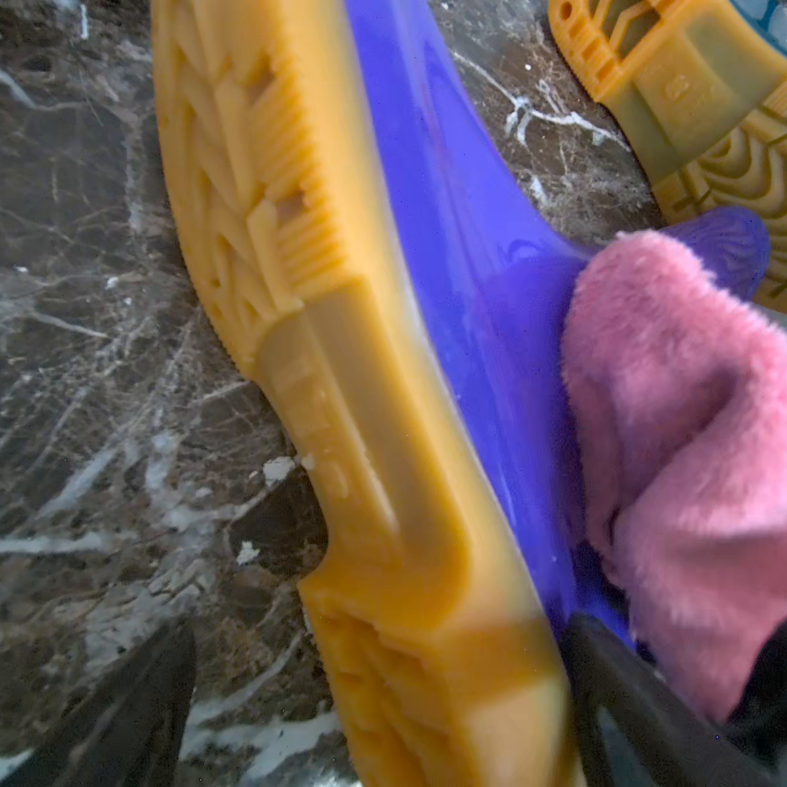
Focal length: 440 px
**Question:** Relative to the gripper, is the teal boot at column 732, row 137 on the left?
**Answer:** No

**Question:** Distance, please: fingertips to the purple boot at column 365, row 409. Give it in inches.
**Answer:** 2.1 inches

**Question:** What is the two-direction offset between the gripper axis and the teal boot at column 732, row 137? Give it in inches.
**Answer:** Right 7.3 inches, up 3.8 inches

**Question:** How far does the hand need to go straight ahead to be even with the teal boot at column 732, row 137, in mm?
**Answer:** 196 millimetres

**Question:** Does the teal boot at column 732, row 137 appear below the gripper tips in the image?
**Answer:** No

